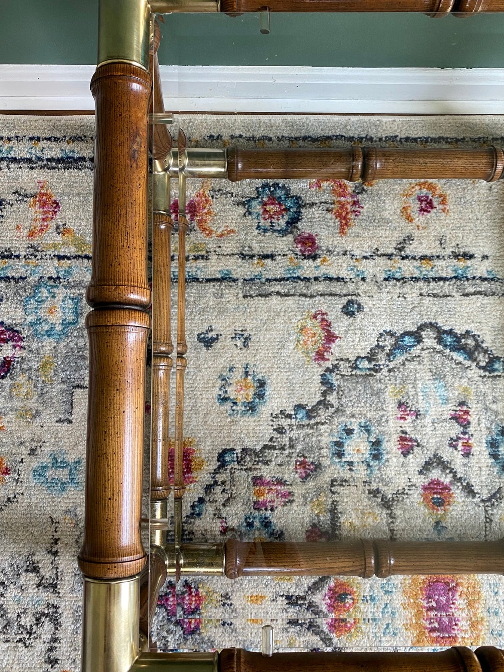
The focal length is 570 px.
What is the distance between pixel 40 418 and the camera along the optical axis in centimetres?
87

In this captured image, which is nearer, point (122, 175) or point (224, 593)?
point (122, 175)

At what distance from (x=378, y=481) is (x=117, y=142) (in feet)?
1.58

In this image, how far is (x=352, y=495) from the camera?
67 cm

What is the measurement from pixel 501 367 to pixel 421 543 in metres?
0.23

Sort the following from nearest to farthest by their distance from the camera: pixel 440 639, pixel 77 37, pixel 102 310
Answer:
pixel 102 310 < pixel 440 639 < pixel 77 37

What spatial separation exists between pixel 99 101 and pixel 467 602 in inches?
29.6

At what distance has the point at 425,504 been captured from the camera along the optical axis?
67 centimetres

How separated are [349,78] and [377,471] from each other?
1.75 feet

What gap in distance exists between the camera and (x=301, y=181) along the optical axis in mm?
753

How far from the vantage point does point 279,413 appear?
2.29ft

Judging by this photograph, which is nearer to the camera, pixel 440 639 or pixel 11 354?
pixel 440 639

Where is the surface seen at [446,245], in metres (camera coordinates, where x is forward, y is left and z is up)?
(0.73, -0.25, 0.11)

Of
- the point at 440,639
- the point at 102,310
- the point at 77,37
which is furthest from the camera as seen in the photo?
the point at 77,37

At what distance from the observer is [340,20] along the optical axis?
0.67 meters

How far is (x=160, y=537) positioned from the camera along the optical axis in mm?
658

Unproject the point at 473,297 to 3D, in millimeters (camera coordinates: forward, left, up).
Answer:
(716, -276, 48)

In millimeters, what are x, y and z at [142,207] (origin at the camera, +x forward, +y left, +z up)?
(605, 117, 137)

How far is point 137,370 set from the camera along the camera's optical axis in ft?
1.93

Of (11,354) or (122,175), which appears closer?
(122,175)

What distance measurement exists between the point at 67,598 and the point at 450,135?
2.88 ft

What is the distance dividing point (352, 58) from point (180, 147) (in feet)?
0.83

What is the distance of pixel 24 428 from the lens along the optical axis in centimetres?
87
